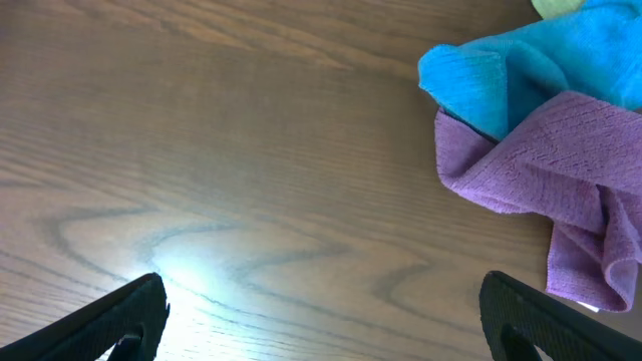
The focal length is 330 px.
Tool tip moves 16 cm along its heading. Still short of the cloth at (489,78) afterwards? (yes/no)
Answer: Yes
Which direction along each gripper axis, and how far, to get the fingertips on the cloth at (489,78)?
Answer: Shift 5.8 in right, 1.3 in up and 8.7 in forward.
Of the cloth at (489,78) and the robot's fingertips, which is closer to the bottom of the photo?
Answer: The robot's fingertips are closer to the bottom edge than the cloth at (489,78).
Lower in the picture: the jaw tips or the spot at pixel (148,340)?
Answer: The spot at pixel (148,340) is lower in the picture.
